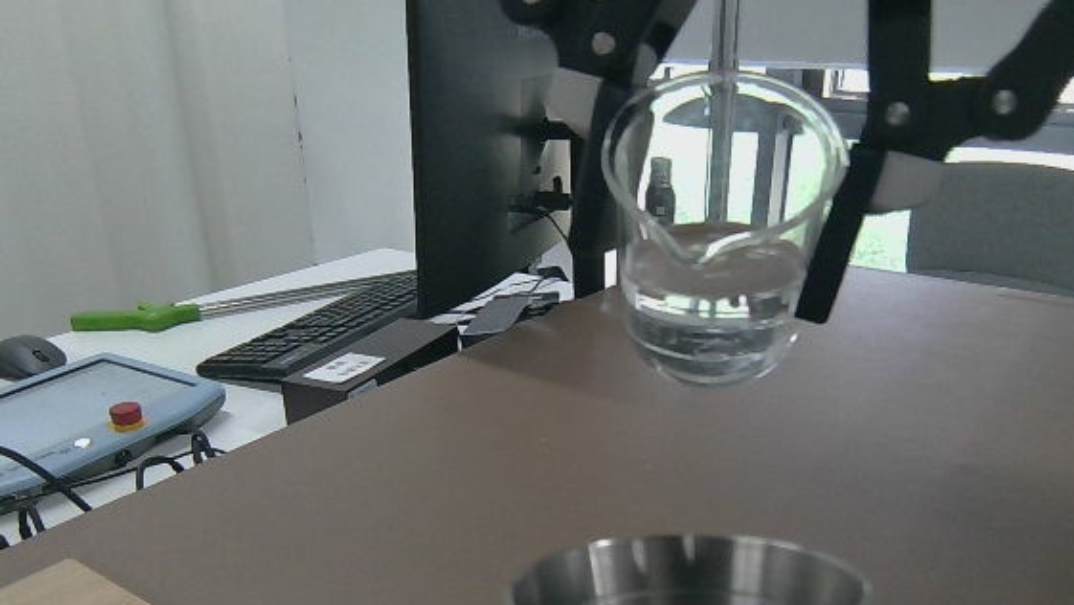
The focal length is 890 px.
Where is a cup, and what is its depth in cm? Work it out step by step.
Position in the image: (713, 268)
Opposite edges: (660, 368), (749, 73)
Size in pixels = √((749 - 660)² + (368 - 73)²) = 308 px
Actual size ≈ 8.0 cm
Depth = focal length · actual size / size in pixels = 890 · 8.0 / 308 = 23.1 cm
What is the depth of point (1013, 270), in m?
1.98
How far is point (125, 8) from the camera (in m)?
2.16
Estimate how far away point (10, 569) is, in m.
0.53
